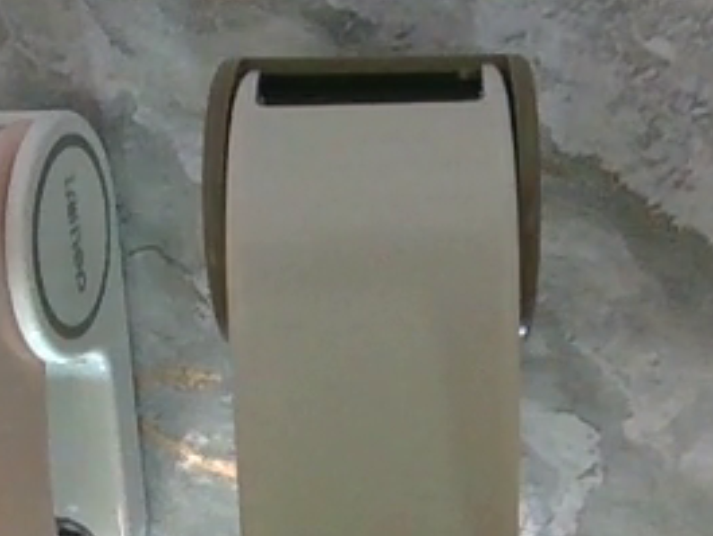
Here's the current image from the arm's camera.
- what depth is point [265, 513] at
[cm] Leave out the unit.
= 8
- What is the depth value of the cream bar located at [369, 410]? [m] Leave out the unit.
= 0.08
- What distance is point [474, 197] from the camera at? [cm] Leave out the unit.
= 8
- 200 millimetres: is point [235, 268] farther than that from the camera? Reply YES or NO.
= NO
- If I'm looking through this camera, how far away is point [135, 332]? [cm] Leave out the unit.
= 13
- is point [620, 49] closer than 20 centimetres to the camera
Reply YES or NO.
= YES
